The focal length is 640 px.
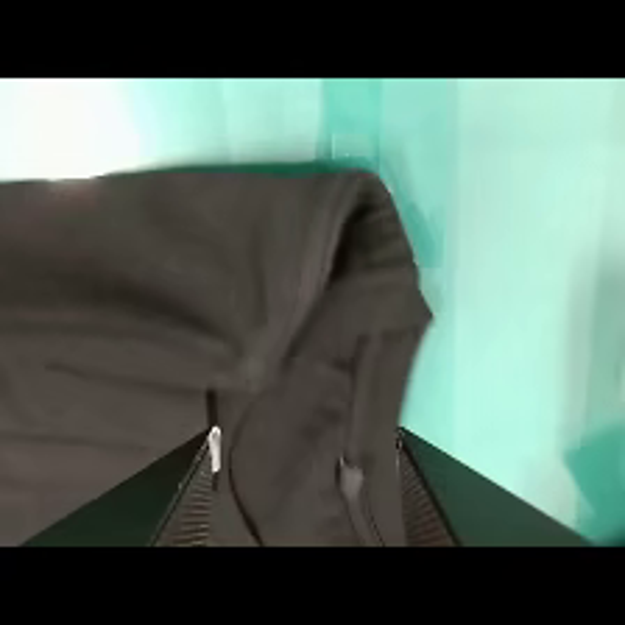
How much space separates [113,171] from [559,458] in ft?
0.802

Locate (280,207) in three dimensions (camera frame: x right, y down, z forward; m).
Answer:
(0.004, -0.058, 0.265)

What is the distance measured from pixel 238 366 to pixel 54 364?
85 millimetres

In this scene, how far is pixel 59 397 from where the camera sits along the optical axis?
301 millimetres

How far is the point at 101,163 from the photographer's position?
270mm

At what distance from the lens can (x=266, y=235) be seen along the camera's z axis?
26.9cm

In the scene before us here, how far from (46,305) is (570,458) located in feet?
0.836

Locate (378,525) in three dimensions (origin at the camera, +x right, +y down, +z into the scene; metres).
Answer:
(0.053, 0.089, 0.317)

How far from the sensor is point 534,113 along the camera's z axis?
258 millimetres

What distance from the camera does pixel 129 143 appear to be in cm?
26.7

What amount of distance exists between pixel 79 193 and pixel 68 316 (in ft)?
0.177

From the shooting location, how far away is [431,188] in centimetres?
26.8

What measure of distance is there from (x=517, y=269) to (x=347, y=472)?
0.121 m

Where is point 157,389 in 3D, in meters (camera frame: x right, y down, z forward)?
(-0.053, 0.020, 0.297)

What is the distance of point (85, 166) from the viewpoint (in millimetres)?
270

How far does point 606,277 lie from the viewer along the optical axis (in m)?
0.277

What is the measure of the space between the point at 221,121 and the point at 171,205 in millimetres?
40

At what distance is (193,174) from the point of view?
0.269 meters
